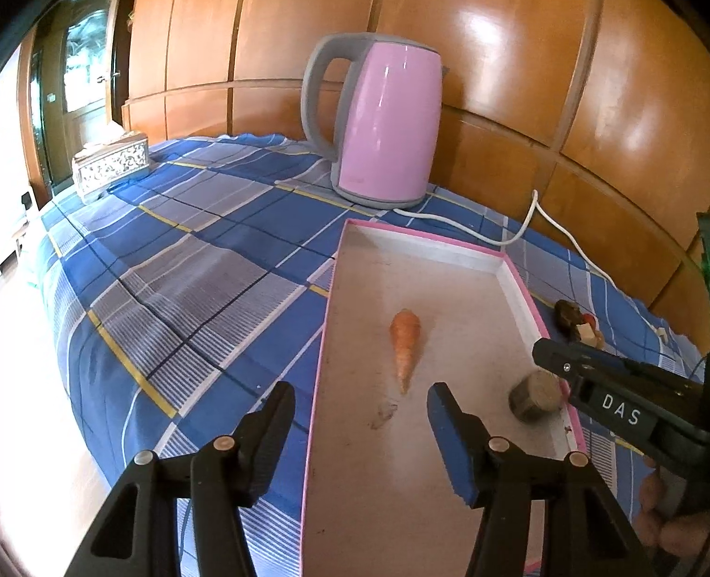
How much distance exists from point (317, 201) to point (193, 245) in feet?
0.572

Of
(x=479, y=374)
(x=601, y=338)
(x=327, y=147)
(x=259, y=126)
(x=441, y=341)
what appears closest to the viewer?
(x=479, y=374)

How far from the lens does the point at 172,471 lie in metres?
0.058

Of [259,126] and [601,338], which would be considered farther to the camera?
[259,126]

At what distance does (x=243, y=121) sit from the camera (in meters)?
0.624

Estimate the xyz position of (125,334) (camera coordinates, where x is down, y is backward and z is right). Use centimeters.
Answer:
(3.3, -17.7, -18.9)

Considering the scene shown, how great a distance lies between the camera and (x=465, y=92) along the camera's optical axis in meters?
0.388

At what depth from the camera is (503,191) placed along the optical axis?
45.5 cm

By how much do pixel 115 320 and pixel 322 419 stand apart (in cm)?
20.2

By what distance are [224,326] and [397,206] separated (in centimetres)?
27.6

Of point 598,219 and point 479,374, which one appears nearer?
point 479,374

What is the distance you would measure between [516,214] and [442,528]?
51.2cm

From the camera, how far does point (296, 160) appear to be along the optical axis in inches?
19.70

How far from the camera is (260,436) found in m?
0.074

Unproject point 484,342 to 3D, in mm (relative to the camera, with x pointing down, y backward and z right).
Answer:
(45, -224, 111)

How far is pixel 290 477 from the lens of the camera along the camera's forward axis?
13.2 centimetres

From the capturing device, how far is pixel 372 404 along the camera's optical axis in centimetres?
17.1

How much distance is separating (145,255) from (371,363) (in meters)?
0.268

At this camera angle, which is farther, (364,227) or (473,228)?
(473,228)

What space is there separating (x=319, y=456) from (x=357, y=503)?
35 mm

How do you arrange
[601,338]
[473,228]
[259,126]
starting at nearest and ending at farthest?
[601,338]
[473,228]
[259,126]

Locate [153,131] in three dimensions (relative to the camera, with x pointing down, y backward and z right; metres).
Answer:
(-0.624, -0.780, -0.772)

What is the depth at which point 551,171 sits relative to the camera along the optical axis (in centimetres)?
39.0
